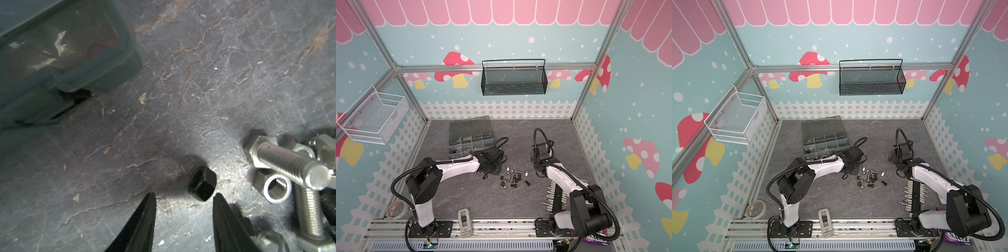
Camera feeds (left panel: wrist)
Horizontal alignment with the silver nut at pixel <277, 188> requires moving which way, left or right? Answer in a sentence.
To grasp the silver nut at pixel <277, 188>, the jaws have to slide right.
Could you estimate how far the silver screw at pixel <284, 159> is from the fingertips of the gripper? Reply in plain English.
Straight-line range from the fingertips to the silver screw at pixel <284, 159>: 6.9 cm.
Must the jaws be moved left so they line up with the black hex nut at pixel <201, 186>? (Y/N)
N
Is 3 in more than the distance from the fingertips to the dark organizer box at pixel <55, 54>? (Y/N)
N
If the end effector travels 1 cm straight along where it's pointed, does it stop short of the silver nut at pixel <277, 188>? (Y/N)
Y
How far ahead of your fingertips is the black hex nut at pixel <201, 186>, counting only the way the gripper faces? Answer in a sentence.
To be level with the black hex nut at pixel <201, 186>, the gripper must still advance 1.1 cm.
